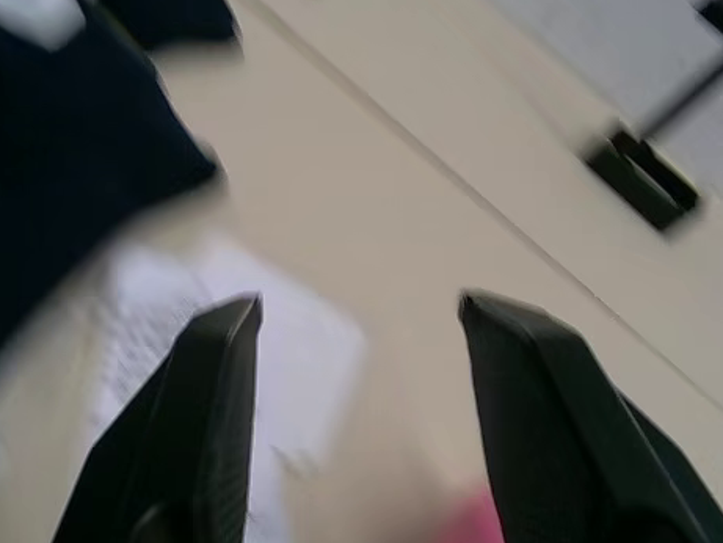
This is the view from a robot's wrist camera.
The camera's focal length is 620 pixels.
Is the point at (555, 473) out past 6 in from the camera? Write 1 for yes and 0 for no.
0

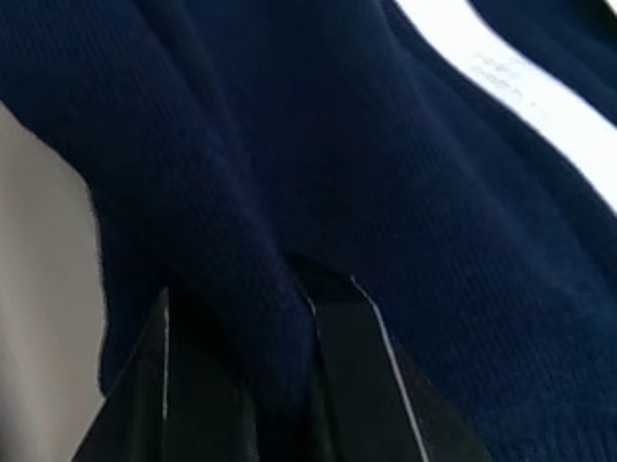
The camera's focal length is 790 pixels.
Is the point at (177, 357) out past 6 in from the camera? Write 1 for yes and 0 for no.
0

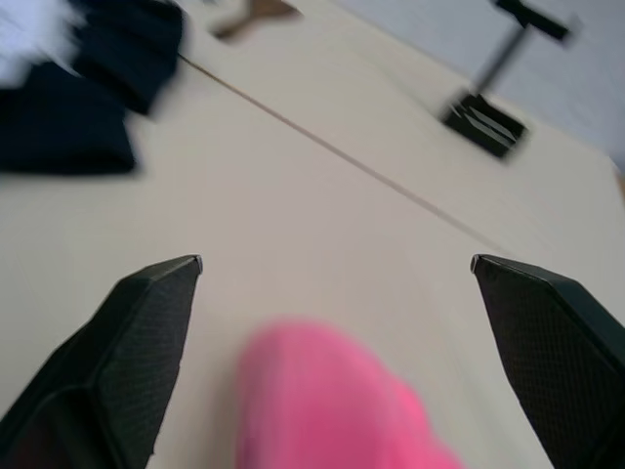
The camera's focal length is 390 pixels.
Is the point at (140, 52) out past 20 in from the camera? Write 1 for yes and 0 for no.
0

